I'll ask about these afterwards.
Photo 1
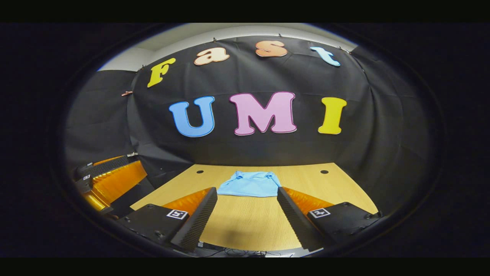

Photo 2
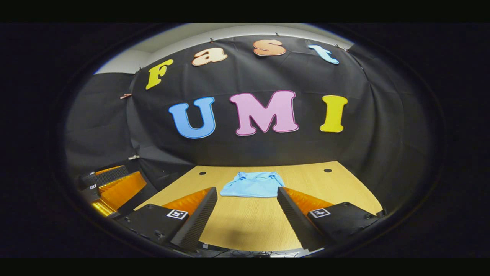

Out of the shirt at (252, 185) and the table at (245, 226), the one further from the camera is the shirt.
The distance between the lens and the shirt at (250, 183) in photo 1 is 660 mm.
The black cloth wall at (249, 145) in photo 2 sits 759 mm from the camera.
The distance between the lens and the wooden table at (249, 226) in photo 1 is 342 mm.
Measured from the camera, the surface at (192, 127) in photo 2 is 727 mm away.
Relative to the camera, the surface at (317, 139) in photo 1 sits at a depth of 668 mm.
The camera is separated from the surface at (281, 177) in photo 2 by 689 mm.
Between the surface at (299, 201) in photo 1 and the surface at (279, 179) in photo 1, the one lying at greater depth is the surface at (279, 179) in photo 1.
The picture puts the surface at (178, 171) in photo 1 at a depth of 877 mm.
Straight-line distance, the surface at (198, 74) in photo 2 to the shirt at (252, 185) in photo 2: 863 mm.
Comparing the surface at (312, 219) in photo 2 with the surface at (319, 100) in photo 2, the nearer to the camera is the surface at (312, 219) in photo 2.
